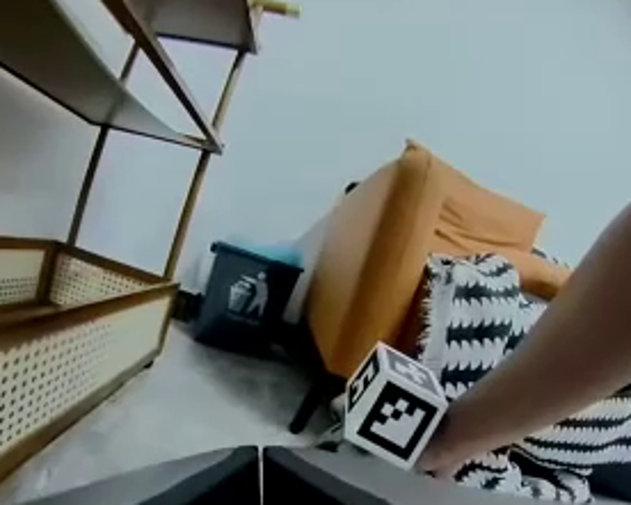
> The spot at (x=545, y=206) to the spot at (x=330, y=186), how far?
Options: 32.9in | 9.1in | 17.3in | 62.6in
32.9in
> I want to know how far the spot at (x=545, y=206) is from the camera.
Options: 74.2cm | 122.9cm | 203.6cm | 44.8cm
122.9cm
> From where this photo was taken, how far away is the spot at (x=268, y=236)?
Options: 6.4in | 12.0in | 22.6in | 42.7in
42.7in
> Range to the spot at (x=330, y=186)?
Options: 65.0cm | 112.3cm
112.3cm
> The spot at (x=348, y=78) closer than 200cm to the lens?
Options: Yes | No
Yes
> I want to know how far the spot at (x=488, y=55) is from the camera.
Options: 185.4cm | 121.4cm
121.4cm
